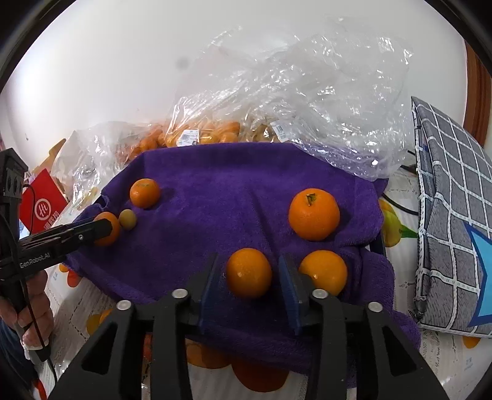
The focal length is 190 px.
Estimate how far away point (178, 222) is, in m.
0.194
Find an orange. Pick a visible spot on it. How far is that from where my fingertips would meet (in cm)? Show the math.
Where the fingertips would meet: pixel (251, 262), depth ≈ 12.9 cm
Orange: pixel (313, 210), depth ≈ 13.4 cm
Forward = object depth - fingertip depth = 13.4 - 12.9 = 0.5 cm
Right of the fingertips ≈ 4.6 cm
Down from the fingertips ≈ -3.6 cm
Distance = √(forward² + right² + down²) = √(0.5² + 4.6² + (-3.6)²) = 5.9 cm
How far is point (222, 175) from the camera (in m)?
0.241
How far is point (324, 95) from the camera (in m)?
0.201
